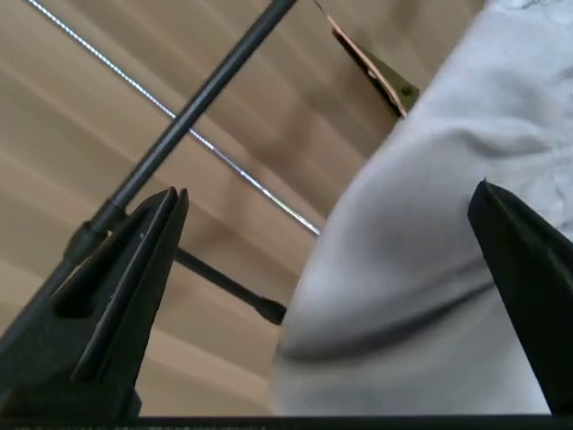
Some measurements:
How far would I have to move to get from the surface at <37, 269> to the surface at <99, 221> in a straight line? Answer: 35.5 cm
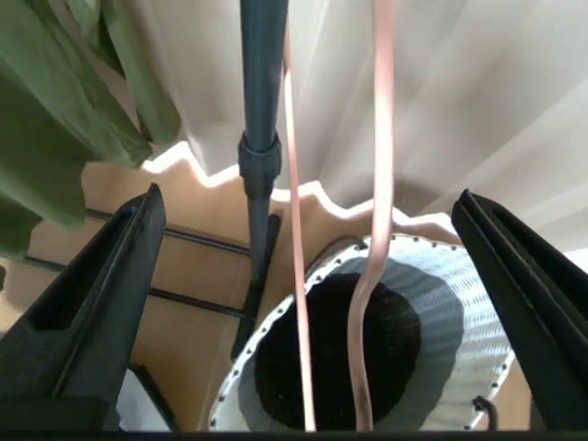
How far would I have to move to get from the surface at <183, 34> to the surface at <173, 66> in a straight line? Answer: 10.2 cm
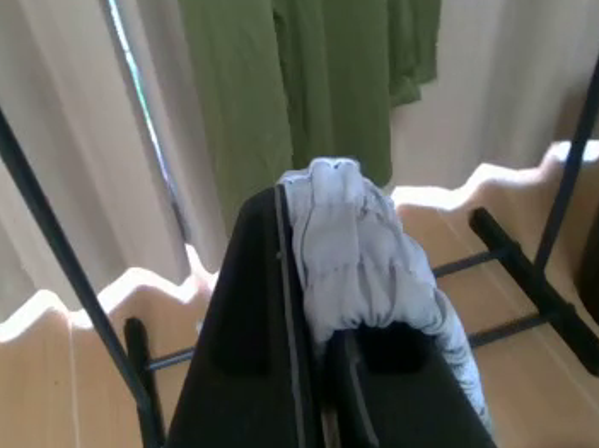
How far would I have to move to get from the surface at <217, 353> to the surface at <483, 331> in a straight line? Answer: 100.4 cm
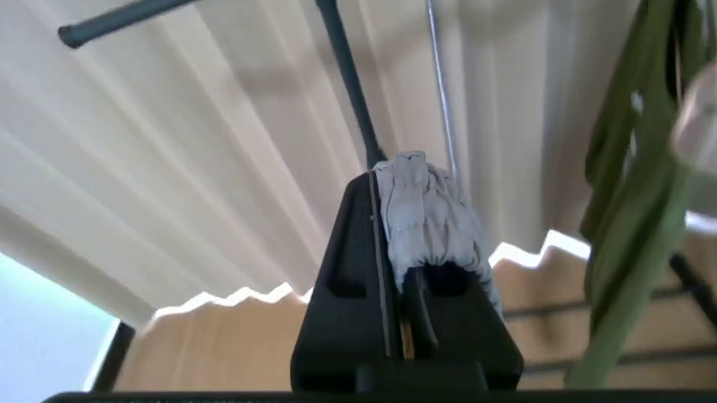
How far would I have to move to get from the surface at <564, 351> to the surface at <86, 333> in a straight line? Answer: 167.9 cm
